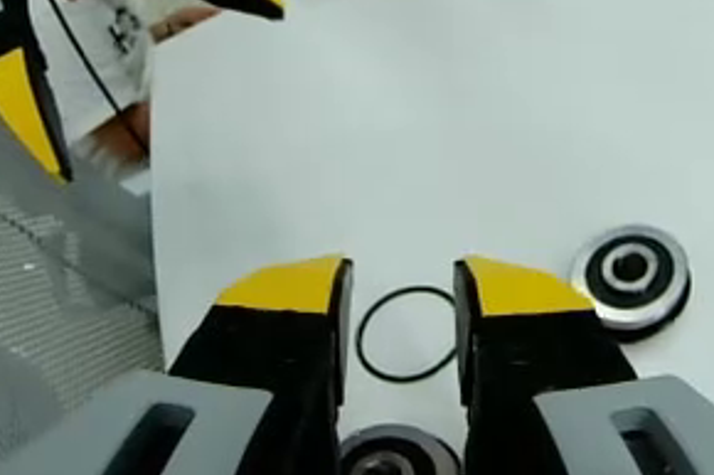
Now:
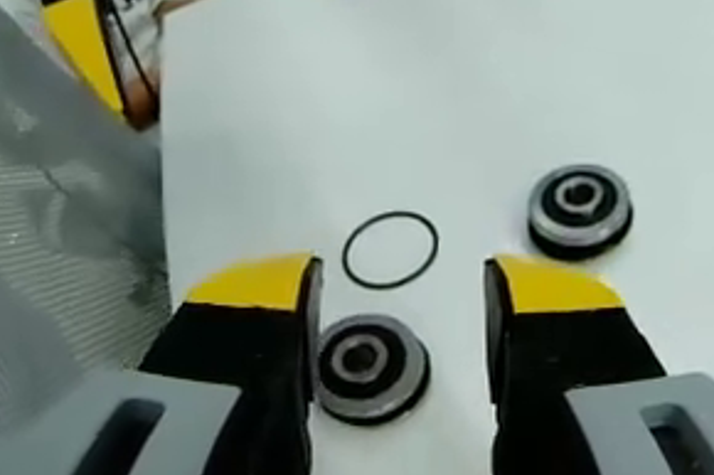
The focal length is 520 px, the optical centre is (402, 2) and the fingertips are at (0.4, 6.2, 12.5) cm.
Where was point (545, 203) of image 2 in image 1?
[590, 277]
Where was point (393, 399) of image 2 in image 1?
out of view
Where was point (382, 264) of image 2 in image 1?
[402, 354]
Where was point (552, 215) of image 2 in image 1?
[600, 293]
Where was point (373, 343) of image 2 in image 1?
[395, 461]
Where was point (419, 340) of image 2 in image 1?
[452, 453]
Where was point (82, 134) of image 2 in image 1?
[61, 199]
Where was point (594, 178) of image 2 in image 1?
[645, 243]
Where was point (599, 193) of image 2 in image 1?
[652, 263]
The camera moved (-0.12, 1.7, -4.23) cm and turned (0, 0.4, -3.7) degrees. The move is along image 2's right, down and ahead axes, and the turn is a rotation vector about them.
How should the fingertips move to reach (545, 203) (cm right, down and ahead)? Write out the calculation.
Match in image 1: (590, 277)
Lens distortion: too large to triangulate
Depth by eye ≈ 19.2 cm
Right of the camera ≈ 5.7 cm
Down from the camera ≈ 8.0 cm
From the fingertips = (right, down, depth) - fingertips = (5.7, 8.0, 19.2) - (0.4, 6.2, 12.5) = (5.3, 1.8, 6.7) cm
If I closed now, would that point be between the fingertips? no
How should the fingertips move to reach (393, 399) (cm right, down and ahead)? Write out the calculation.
Match in image 1: out of view, so can't triangulate
Depth by eye ≈ 13.0 cm
Right of the camera ≈ -0.3 cm
Down from the camera ≈ 12.6 cm
From the fingertips = (right, down, depth) - fingertips = (-0.3, 12.6, 13.0) - (0.4, 6.2, 12.5) = (-0.7, 6.4, 0.5) cm
If I closed now, would that point be between the fingertips? no
